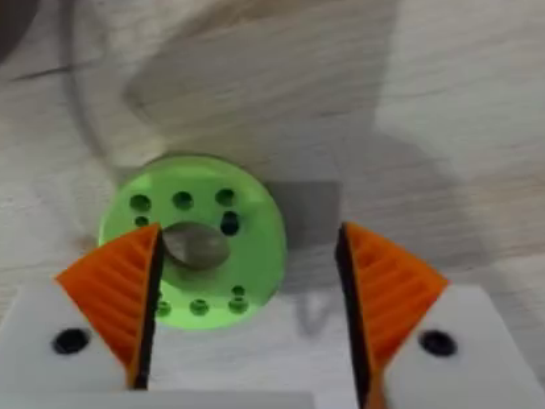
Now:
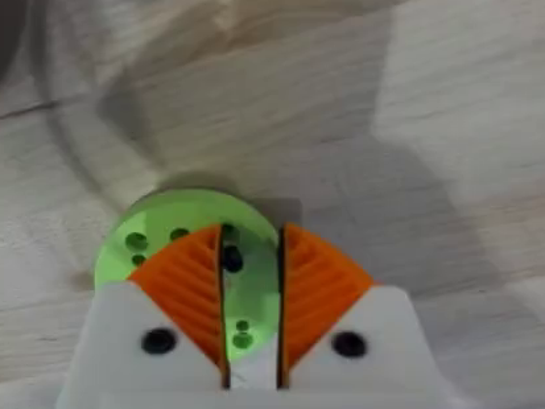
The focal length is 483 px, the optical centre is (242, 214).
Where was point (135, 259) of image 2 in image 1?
[138, 220]
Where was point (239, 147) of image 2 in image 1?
[242, 117]
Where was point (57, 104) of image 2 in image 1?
[73, 68]
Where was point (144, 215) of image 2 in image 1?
[149, 179]
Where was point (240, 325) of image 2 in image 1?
[236, 290]
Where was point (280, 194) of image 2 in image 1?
[279, 165]
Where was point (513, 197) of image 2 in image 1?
[501, 177]
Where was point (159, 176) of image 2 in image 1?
[163, 142]
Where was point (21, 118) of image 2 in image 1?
[35, 80]
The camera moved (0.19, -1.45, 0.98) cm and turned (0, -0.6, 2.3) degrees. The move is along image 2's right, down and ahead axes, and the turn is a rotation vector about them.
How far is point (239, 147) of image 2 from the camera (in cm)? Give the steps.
Match in image 1: (242, 117)
Lens distortion: small
With the camera's turn undone = (242, 117) rotated by (0, 0.6, -2.3) degrees = (243, 117)
Disparity in y = 117 − 147 = -30 px
Pixels from centre = 117 − 214 = -97 px
Depth = (focal length × move down − pixels from centre × move ahead) / disparity = (483 × (-1.45) − (-97) × 0.98) / (-30) = (-700.35 − (-95.06)) / (-30) = -605.29 / (-30) = 20.2 cm
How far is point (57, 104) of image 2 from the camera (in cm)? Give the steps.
Match in image 1: (73, 68)
Lens distortion: small
With the camera's turn undone = (73, 68) rotated by (0, 0.6, -2.3) degrees = (73, 75)
Disparity in y = 75 − 104 = -29 px
Pixels from centre = 75 − 214 = -139 px
Depth = (focal length × move down − pixels from centre × move ahead) / disparity = (483 × (-1.45) − (-139) × 0.98) / (-29) = (-700.35 − (-136.22)) / (-29) = -564.13 / (-29) = 19.5 cm
